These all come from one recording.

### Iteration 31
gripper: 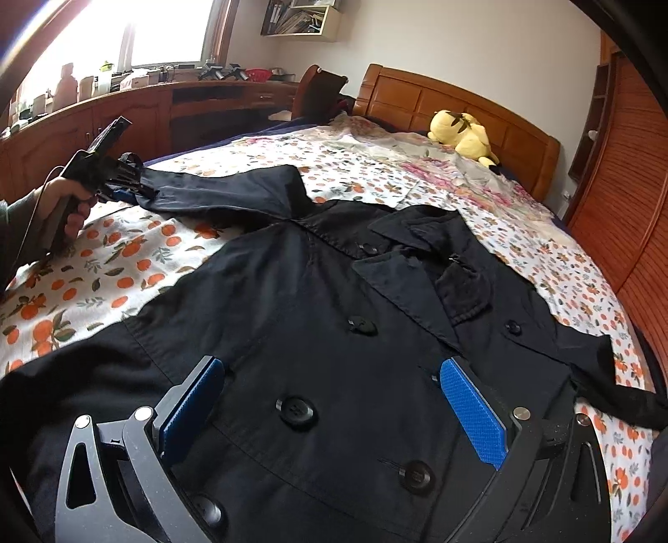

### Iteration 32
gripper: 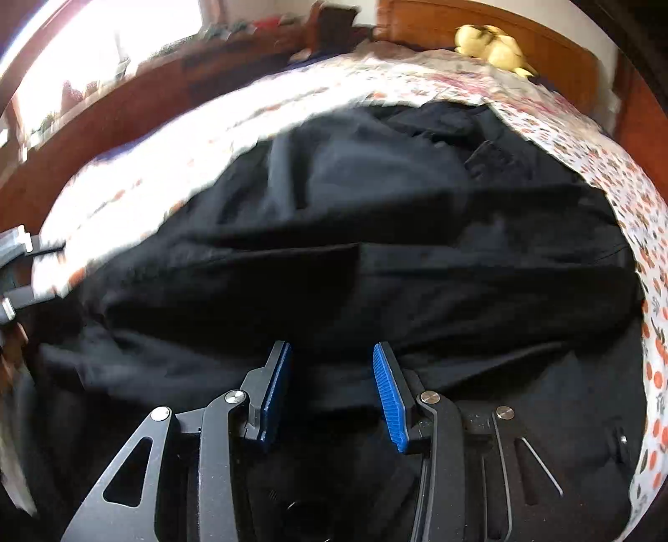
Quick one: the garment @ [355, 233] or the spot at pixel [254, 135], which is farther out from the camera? spot at pixel [254, 135]
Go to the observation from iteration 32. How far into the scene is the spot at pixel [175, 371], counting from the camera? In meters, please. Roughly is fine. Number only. 0.1
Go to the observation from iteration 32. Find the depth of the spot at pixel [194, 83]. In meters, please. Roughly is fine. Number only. 0.8
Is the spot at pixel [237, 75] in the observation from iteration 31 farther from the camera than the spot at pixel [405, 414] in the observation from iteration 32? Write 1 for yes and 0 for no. 1
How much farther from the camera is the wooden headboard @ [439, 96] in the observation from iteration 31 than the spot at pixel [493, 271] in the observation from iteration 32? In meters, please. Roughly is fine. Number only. 1.3
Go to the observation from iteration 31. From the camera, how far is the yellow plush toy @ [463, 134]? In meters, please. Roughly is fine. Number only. 1.3
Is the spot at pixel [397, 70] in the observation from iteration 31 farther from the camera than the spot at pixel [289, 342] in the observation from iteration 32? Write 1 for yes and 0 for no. 1
